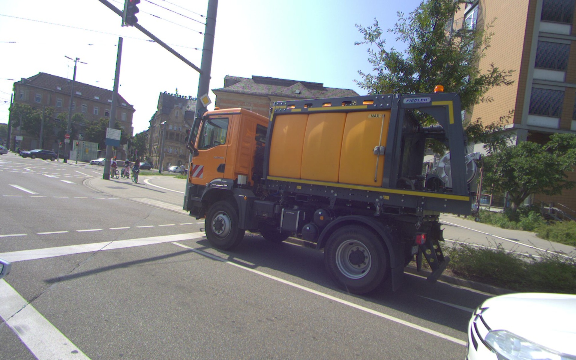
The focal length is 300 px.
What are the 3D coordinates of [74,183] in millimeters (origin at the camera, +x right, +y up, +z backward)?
(-12686, 282, -17514)

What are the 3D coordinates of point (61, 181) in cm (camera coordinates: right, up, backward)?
(-1355, 40, -1761)

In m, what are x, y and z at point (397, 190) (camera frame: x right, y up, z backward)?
(1.60, -0.04, -4.38)

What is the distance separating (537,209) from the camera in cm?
2200

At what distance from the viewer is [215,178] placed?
6.61 metres

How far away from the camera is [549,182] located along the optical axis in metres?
19.0

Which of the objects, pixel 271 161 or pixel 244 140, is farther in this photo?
pixel 244 140

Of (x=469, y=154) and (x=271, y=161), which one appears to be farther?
(x=271, y=161)

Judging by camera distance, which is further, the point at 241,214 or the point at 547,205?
the point at 547,205

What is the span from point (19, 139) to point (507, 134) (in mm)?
77786

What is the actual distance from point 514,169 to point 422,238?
23.0m

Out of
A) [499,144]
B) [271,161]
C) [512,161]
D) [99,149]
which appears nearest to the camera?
[271,161]

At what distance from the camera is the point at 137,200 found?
44.1 ft

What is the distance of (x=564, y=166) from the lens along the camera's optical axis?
18.8m

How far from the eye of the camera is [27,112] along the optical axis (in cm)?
6341

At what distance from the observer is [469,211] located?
3961 mm

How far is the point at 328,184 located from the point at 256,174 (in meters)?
2.83

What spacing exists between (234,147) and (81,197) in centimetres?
916

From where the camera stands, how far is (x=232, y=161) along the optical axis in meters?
6.34

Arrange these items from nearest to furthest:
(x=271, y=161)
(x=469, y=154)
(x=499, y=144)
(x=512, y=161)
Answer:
(x=469, y=154), (x=271, y=161), (x=499, y=144), (x=512, y=161)

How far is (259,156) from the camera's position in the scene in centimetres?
667

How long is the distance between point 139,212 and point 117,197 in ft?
15.5

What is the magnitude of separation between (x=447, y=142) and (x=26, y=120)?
84521 millimetres
